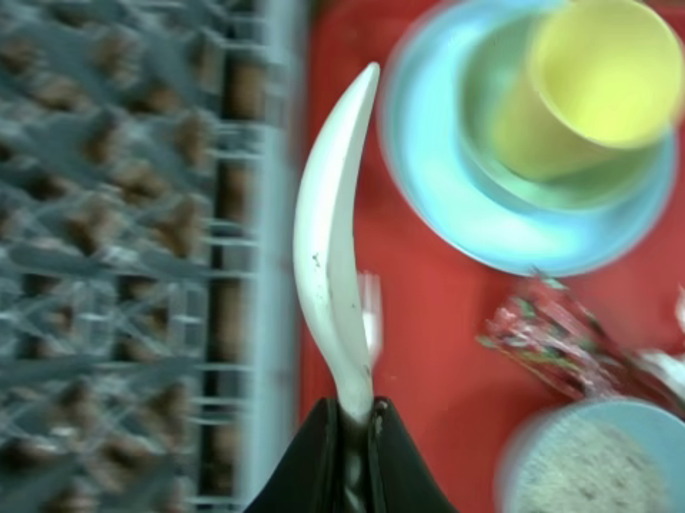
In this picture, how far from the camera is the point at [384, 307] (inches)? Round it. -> 11
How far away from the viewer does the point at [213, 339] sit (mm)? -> 267
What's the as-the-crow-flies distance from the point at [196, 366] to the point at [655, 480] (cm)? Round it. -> 27
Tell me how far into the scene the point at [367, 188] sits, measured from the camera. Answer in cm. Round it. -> 29
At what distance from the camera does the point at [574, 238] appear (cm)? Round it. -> 28
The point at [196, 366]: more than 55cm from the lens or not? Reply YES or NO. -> NO
